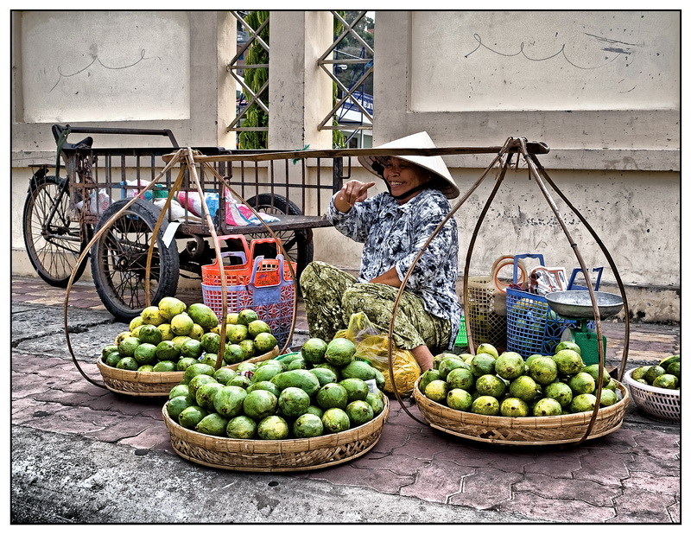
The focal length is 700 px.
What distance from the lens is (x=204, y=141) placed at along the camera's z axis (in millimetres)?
6922

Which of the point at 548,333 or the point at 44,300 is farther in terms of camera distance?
the point at 44,300

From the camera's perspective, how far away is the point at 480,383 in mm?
2943

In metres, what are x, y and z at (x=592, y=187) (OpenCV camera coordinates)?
(2.04, -0.66, 5.74)

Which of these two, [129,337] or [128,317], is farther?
[128,317]

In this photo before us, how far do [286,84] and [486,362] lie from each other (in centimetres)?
435

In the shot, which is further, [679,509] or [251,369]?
[251,369]

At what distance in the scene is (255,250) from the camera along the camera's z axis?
620cm

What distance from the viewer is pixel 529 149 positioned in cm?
288

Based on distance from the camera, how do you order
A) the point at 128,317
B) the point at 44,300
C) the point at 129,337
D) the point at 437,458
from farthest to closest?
the point at 44,300, the point at 128,317, the point at 129,337, the point at 437,458

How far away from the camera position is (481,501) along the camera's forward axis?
8.27 feet

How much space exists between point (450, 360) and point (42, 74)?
6.46 m

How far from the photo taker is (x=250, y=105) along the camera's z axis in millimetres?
7023

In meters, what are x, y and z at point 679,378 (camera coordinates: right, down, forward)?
(1.57, 0.52, 3.28)

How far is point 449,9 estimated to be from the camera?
19.5ft

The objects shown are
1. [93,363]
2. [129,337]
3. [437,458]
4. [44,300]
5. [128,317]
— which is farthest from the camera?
[44,300]

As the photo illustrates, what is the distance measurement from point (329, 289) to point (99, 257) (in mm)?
2402

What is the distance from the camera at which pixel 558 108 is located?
5789 millimetres

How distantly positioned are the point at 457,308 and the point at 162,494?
6.75ft

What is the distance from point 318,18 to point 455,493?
5.27 m

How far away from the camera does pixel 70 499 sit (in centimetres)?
254

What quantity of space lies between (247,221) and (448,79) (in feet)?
7.27

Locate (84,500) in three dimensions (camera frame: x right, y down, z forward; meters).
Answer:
(-0.95, 0.85, 2.53)
